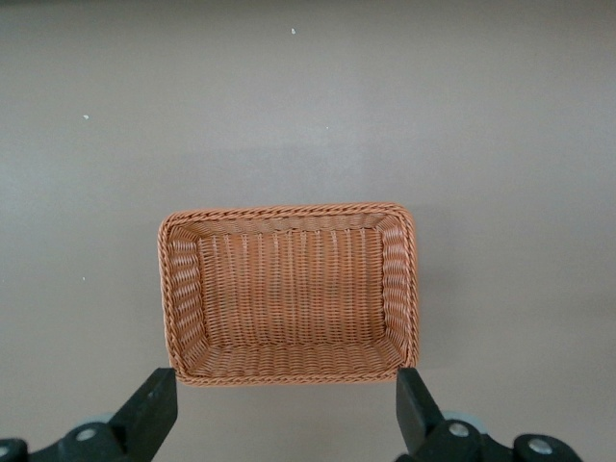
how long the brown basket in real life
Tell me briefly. I'd guess 34 centimetres.
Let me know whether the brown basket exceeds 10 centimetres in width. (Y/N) Y.
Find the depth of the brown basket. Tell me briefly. Approximately 56 centimetres.
